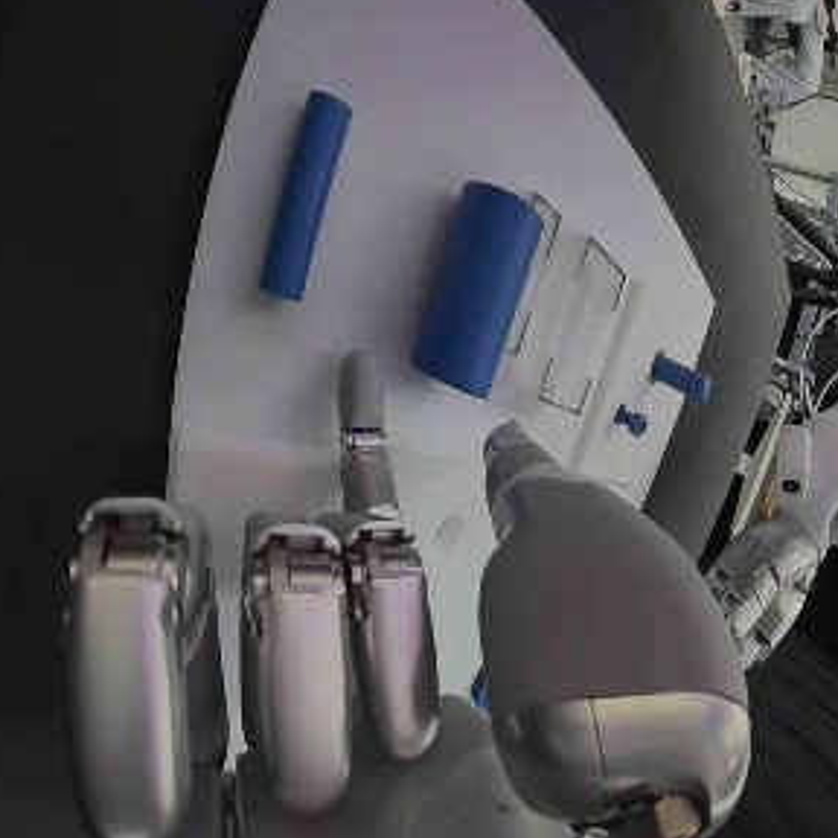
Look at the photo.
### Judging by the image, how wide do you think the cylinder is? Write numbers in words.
Three centimetres.

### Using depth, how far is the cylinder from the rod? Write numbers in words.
Six centimetres.

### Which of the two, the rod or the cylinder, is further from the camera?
The cylinder.

